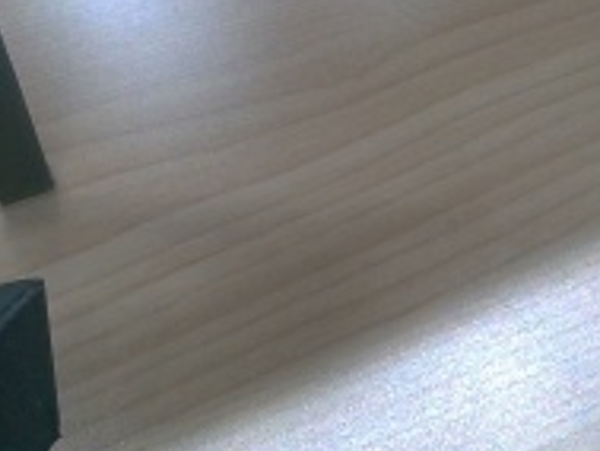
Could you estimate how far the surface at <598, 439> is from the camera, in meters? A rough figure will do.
Roughly 0.12 m.

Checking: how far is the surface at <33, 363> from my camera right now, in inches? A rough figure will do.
Roughly 3 in.

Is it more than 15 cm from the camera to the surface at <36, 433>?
Nope.

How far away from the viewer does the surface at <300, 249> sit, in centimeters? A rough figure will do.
Roughly 15 cm.

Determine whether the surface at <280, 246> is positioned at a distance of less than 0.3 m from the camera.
Yep.

